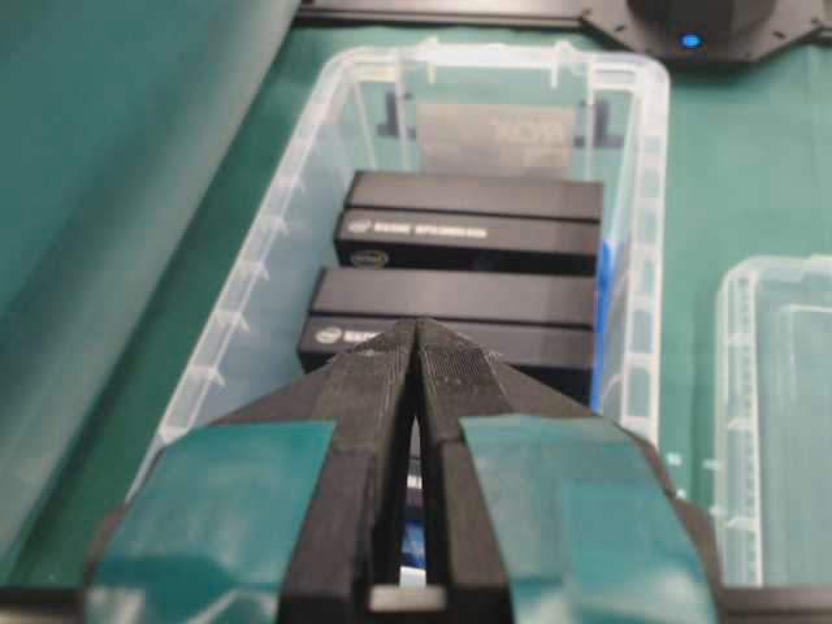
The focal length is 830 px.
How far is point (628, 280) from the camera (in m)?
0.371
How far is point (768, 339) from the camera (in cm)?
52.7
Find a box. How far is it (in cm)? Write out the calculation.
Location: (397, 239)
Edge pixels: (335, 237), (596, 246)
Span in pixels = √((596 − 335)² + (246 − 237)²) = 261 px
Physical span ≈ 14.3 cm
Depth = focal length × physical span ÷ span in pixels = 830 × 14.3 ÷ 261 = 45.5 cm
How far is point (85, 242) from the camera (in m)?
0.526
